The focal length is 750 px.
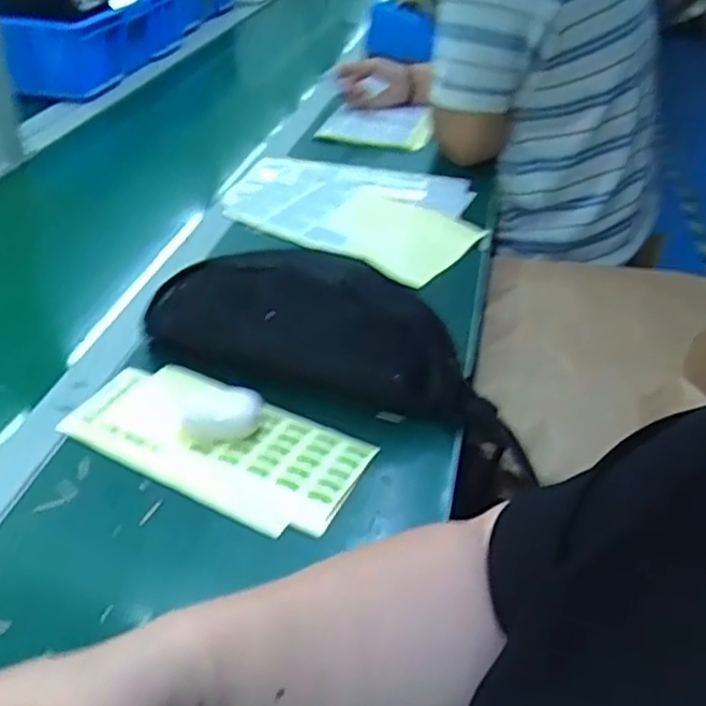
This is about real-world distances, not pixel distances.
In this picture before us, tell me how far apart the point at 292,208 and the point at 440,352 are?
1.264 feet

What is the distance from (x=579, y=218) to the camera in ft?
3.459

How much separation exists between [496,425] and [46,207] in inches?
42.82

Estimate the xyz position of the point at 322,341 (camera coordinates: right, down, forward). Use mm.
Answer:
(-24, -9, 601)

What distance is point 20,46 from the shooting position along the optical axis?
1173 millimetres

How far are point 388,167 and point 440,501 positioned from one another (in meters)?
0.603

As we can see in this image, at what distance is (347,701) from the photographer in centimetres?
36.9

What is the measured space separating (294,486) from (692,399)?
387mm

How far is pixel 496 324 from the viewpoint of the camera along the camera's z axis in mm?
773

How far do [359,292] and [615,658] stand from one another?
1.203 feet

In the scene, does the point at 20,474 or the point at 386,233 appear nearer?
the point at 20,474

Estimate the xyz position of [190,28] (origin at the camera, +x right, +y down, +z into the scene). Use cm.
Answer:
(-34.7, -69.3, 160.5)

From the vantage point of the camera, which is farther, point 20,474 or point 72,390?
point 72,390

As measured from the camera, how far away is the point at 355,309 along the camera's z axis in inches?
22.92

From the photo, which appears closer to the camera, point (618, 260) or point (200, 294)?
point (200, 294)

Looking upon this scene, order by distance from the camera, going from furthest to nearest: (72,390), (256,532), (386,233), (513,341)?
(386,233)
(513,341)
(72,390)
(256,532)

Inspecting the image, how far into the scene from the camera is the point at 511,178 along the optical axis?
1048 millimetres

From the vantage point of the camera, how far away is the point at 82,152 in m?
1.456

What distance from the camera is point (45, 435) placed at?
1.898 feet

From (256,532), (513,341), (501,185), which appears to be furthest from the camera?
(501,185)

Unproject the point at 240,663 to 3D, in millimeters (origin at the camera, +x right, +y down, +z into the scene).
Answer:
(-52, 143, 347)

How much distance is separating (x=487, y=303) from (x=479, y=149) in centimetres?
34.2

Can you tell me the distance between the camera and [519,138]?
1.016 metres
